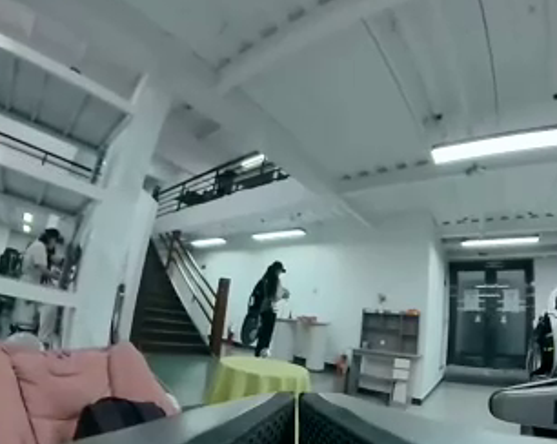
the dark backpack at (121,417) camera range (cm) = 61
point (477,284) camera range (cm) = 509
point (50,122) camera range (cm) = 127
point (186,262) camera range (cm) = 536
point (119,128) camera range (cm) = 127
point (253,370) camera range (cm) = 151
